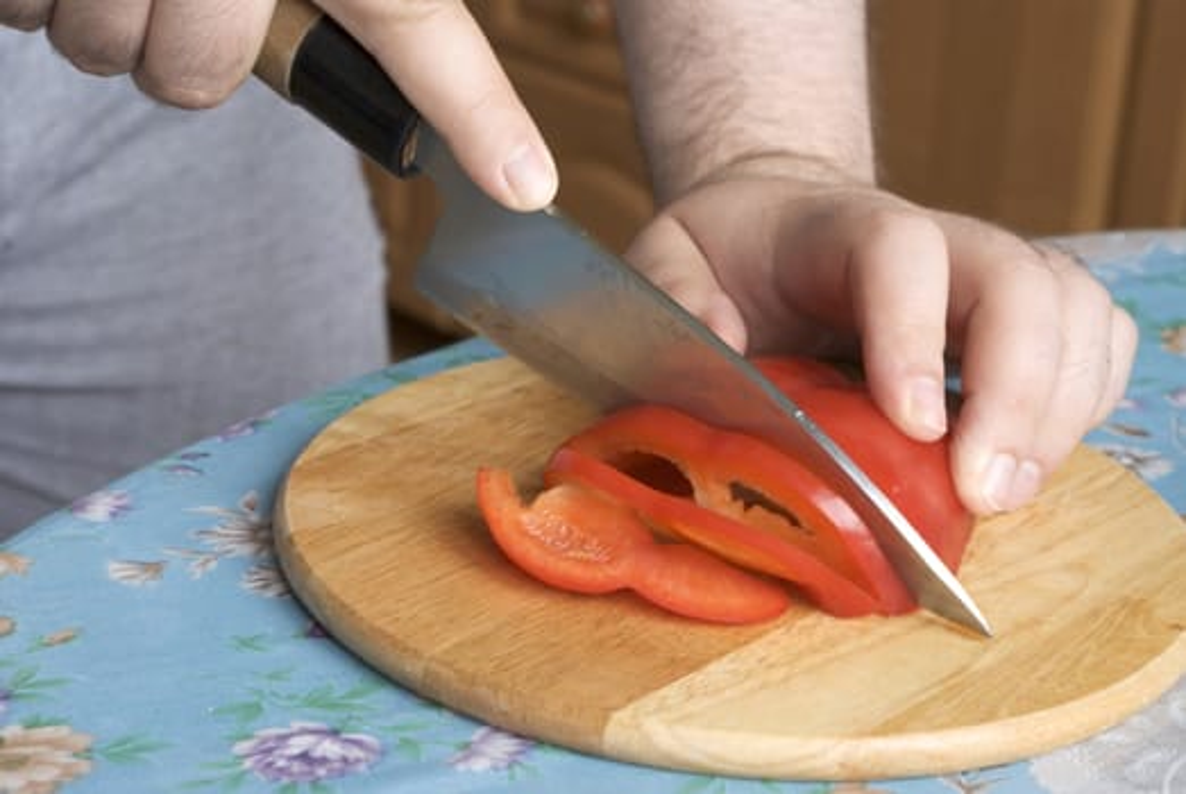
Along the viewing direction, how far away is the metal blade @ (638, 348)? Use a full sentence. From where the picture was taken, the metal blade @ (638, 348) is about 0.671 metres away.
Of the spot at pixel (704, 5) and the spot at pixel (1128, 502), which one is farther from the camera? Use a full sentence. Of the spot at pixel (1128, 502) and the spot at pixel (704, 5), the one sitting further away is the spot at pixel (704, 5).
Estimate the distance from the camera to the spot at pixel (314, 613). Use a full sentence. The spot at pixel (314, 613) appears at a camera distance of 0.638 metres.
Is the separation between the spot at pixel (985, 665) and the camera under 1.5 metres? yes
